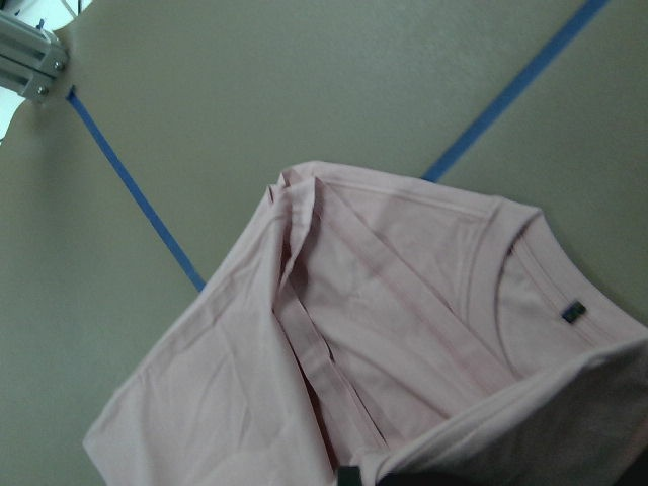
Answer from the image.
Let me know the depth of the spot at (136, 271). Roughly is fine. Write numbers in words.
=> Forty-two centimetres
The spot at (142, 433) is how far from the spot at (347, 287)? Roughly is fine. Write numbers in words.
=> Twenty-three centimetres
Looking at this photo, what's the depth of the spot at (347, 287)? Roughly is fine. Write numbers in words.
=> Thirty-two centimetres
